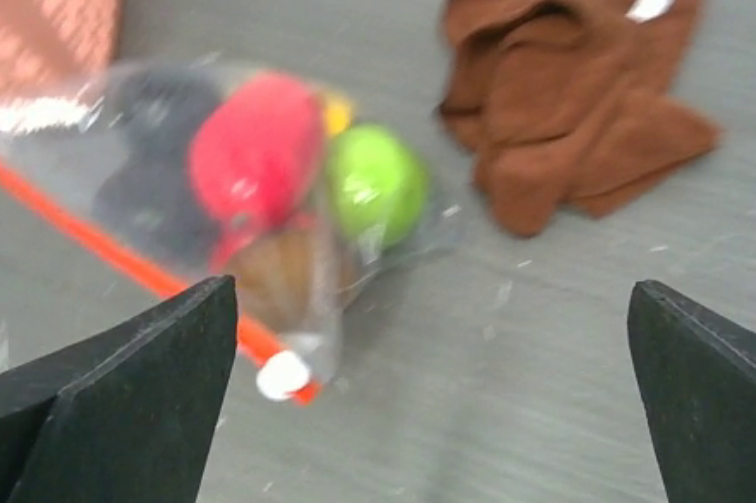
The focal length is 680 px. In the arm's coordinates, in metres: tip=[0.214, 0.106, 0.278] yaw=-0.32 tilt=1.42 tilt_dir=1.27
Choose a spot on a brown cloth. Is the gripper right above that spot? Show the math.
Brown cloth: at (557, 102)
Where the gripper would land: (477, 489)
Error right in the image ≈ 0.060 m
Error up in the image ≈ 0.228 m
Image right, in the arm's axes = (cos(yaw), sin(yaw)) = (cos(-0.32), sin(-0.32)) = (0.949, -0.315)
Image up, in the arm's axes = (-sin(yaw), cos(yaw)) = (0.315, 0.949)
Move = error right × image right + error up × image up = 0.060 × (0.949, -0.315) + 0.228 × (0.315, 0.949) = (0.129, 0.197) m
Target = tip + move = (0.214, 0.106) + (0.129, 0.197) = (0.343, 0.303) m
Distance to move = √(0.129² + 0.197²) = 0.235 m
Lined up (within 0.02 m)? 0.235 ≥ 0.02, so no
